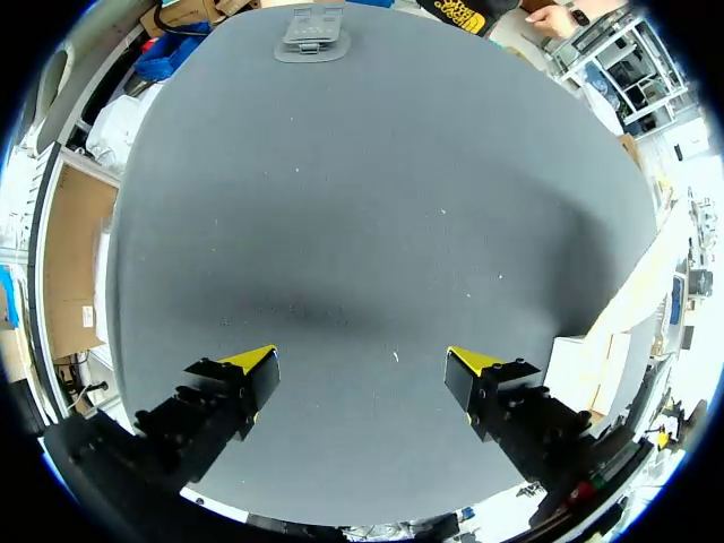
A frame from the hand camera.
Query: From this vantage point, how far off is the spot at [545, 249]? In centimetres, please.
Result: 18.9 cm
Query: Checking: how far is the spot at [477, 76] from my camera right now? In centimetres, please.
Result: 19.5 cm
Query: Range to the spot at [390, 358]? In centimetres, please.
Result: 16.6 cm
